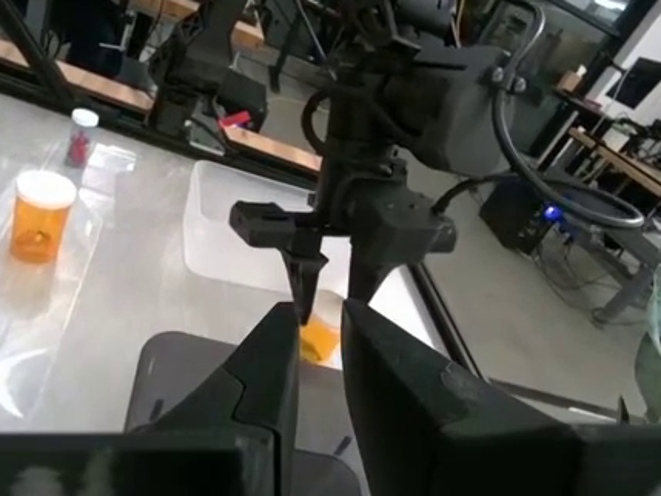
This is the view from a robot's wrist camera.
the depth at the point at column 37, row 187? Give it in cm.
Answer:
36.8 cm
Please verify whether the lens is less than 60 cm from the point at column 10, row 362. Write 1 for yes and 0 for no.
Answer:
1
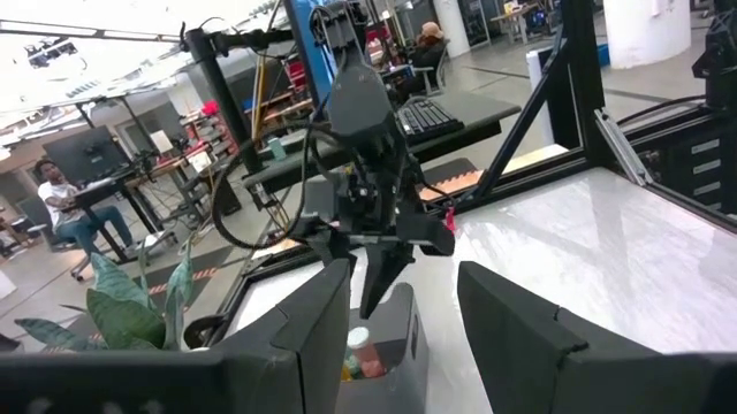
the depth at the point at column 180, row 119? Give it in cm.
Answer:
435.5 cm
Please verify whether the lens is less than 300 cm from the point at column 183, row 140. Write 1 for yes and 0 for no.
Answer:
0
